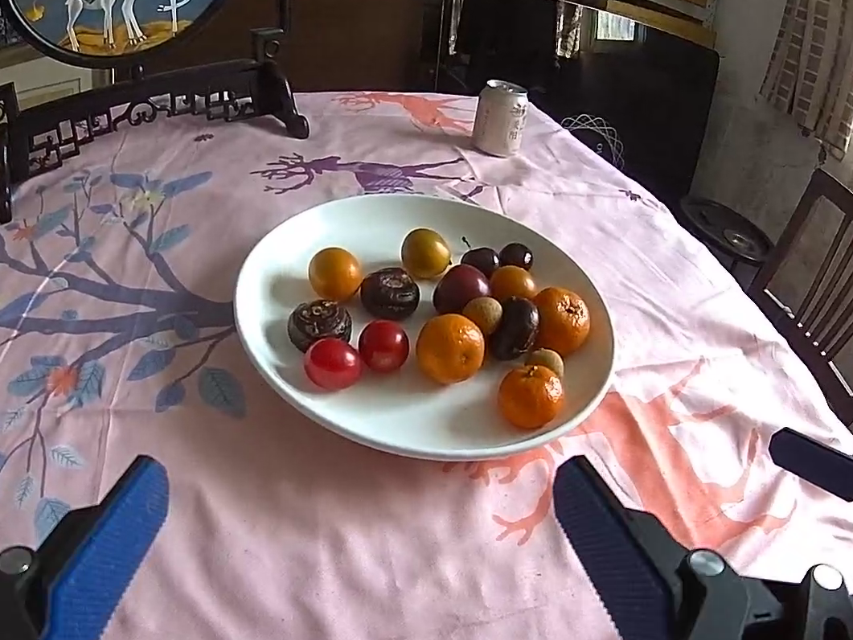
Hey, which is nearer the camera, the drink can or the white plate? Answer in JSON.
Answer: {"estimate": "white plate"}
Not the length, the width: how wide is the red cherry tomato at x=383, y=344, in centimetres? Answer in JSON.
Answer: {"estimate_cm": 3.0}
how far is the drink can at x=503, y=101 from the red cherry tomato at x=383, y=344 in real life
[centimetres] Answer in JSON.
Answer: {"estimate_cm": 41.6}
